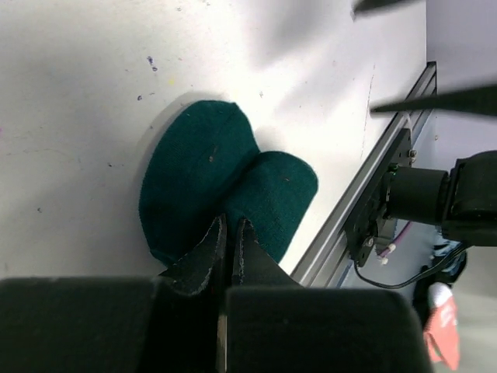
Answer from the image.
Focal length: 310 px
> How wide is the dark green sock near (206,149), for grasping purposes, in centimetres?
I'd say 3.8 centimetres.
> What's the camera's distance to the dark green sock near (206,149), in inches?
The dark green sock near (206,149) sits about 5.7 inches away.
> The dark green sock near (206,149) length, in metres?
0.081 metres.
